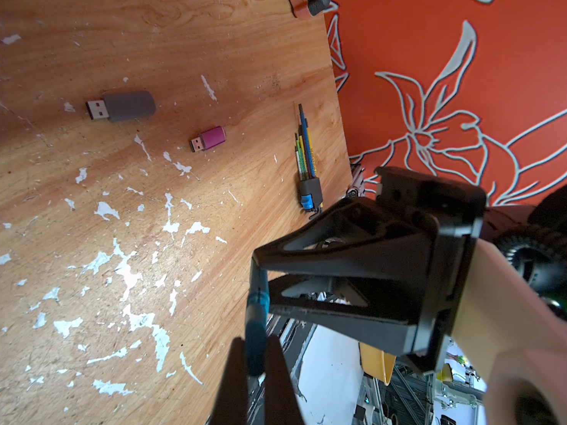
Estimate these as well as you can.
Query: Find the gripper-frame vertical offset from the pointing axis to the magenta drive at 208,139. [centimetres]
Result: 2.3 up
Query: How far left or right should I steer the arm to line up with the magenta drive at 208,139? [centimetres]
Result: 5.1 to the left
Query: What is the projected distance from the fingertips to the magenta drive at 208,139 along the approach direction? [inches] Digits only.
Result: 8.1
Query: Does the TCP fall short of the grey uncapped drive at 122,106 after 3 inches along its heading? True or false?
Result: true
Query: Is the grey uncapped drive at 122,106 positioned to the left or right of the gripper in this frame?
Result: left
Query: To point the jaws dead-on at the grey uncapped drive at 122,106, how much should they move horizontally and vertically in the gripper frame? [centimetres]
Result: 10.4 to the left, 6.0 up
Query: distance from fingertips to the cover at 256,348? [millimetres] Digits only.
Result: 8
